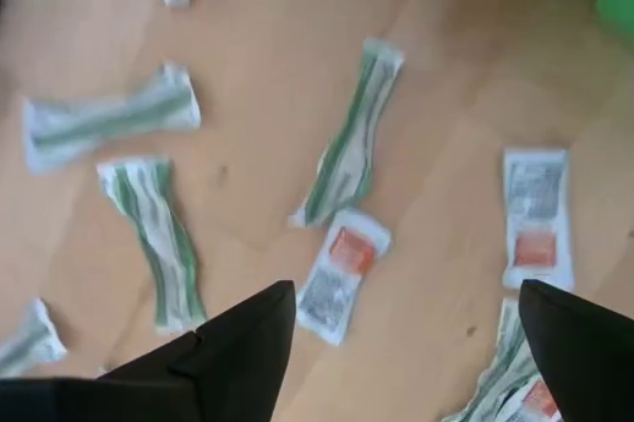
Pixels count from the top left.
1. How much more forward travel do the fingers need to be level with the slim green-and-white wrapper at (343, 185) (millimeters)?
Approximately 77 mm
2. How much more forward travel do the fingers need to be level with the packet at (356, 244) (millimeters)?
Approximately 70 mm
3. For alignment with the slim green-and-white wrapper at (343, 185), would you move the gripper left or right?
Left
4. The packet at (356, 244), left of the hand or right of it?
Left
